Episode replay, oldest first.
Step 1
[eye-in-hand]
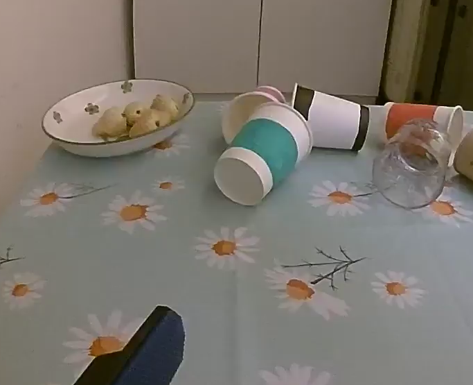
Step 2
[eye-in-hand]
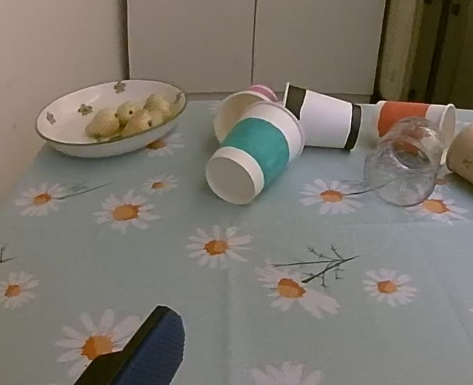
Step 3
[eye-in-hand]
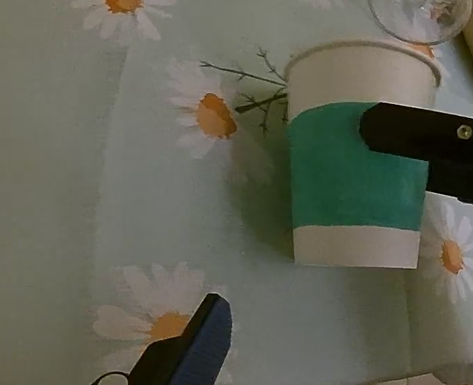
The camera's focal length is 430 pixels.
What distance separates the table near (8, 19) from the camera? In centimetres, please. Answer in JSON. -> {"answer_cm": 16.3}
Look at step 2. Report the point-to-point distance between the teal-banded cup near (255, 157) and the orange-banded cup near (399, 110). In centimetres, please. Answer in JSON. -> {"answer_cm": 19.9}
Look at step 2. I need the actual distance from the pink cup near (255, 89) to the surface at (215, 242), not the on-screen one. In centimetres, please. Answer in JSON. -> {"answer_cm": 22.3}
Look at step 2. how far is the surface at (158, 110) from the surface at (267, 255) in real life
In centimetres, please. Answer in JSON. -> {"answer_cm": 26.0}
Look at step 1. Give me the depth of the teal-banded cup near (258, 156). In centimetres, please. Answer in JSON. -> {"answer_cm": 38.6}
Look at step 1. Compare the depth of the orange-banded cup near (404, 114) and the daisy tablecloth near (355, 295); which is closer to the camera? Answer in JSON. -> {"answer": "daisy tablecloth"}
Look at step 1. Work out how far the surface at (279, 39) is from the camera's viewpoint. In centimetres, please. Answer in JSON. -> {"answer_cm": 159.4}
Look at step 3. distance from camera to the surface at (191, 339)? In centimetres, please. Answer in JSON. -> {"answer_cm": 9.8}
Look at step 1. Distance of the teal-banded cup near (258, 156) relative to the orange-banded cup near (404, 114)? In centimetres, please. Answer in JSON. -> {"answer_cm": 20.3}
